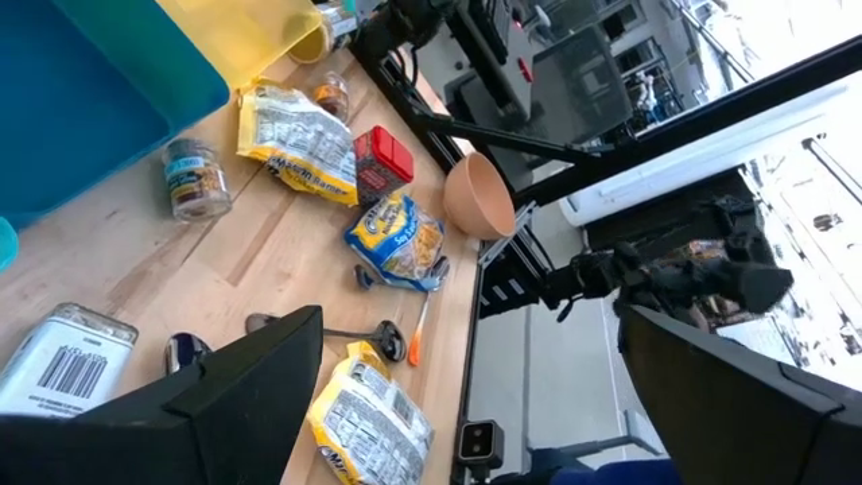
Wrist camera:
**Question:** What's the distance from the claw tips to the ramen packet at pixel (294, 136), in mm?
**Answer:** 356 mm

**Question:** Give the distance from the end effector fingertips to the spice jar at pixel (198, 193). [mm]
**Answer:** 286 mm

